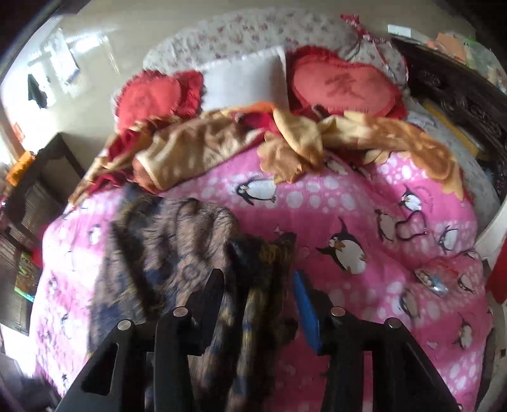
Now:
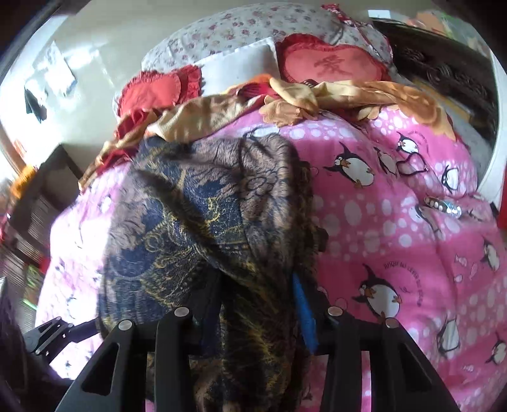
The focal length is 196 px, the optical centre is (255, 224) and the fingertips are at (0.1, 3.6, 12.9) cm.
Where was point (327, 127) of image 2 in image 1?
[329, 192]
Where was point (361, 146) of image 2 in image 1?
[361, 224]
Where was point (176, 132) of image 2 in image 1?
[165, 171]
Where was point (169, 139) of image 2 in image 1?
[156, 180]
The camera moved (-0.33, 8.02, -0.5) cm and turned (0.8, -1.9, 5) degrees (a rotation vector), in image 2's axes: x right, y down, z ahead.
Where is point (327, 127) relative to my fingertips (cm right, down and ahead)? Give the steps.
Same point in image 1: (329, 192)
Lens distortion: too large to triangulate
Estimated depth: about 21.0 cm
Right of the camera: about 9.0 cm
Down from the camera: about -12.1 cm
Offset = (right, down, depth) - fingertips = (9.0, -12.1, 21.0) - (0.1, 3.6, 12.9) = (8.9, -15.7, 8.1) cm
Would the fingertips close on that exact spot? no
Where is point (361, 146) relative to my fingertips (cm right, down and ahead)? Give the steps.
Same point in image 1: (361, 224)
Lens distortion: too large to triangulate
Estimated depth: about 18.8 cm
Right of the camera: about 12.2 cm
Down from the camera: about -8.9 cm
Offset = (right, down, depth) - fingertips = (12.2, -8.9, 18.8) - (0.1, 3.6, 12.9) = (12.1, -12.5, 5.9) cm
Would the fingertips close on that exact spot? no
